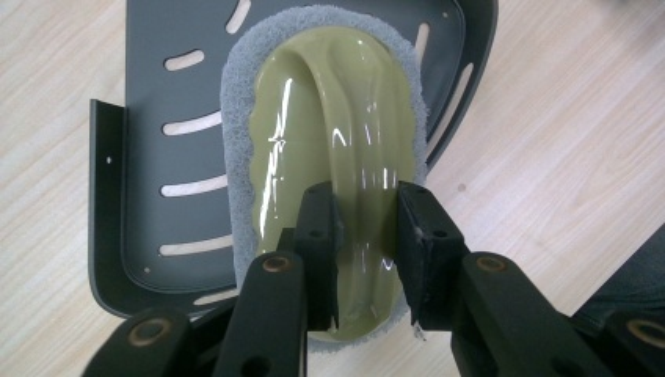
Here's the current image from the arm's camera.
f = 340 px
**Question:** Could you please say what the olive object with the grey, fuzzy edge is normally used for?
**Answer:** Scrubbing or cleaning surfaces

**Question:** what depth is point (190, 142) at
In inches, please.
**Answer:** 8.7 inches.

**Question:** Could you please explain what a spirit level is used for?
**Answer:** A spirit level is used to check whether a surface is perfectly horizontal or vertical.

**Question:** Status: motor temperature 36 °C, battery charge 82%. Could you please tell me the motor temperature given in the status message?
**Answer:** The motor temperature is 36 °C.

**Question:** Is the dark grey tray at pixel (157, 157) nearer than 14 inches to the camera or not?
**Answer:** Yes.

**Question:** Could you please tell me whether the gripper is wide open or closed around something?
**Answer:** The gripper is closed around the raised handle of the olive object.

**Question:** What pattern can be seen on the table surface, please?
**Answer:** Light wood grain

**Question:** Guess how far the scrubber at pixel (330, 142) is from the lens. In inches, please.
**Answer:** Roughly 3.7 inches.

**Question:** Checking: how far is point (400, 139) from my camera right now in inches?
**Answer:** The depth is 4.4 inches.

